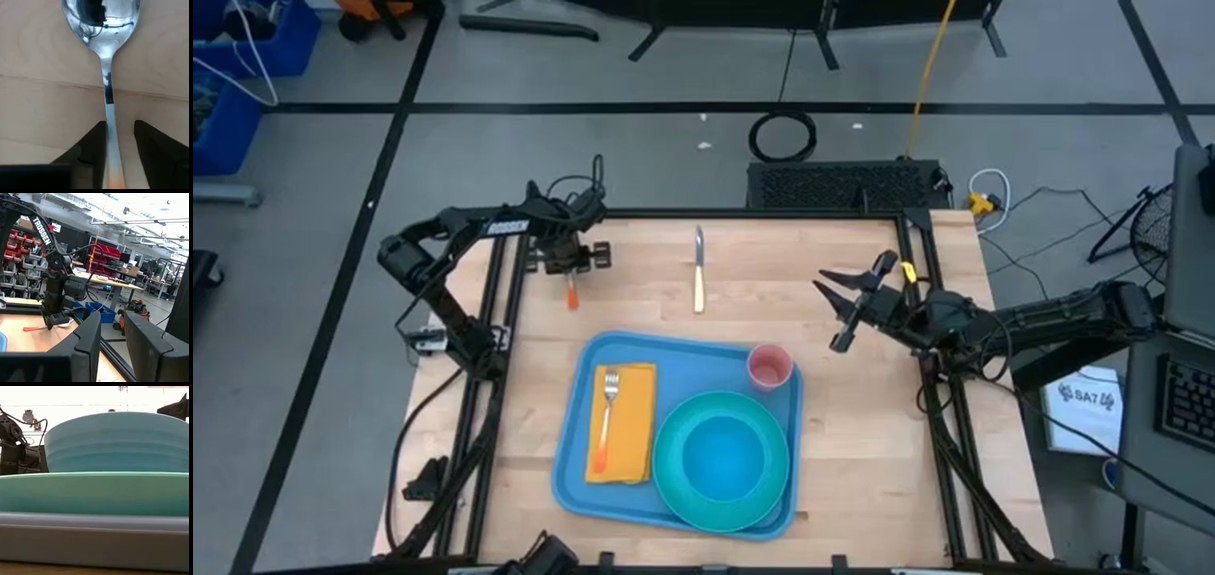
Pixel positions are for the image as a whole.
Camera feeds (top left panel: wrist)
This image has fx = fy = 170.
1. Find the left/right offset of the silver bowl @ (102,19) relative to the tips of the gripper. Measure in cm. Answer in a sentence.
With respect to the gripper tips, the lateral displacement of the silver bowl @ (102,19) is 1.1 cm to the left.
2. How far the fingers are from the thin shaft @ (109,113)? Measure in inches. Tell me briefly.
The thin shaft @ (109,113) sits 0.7 in from the gripper's fingertips.
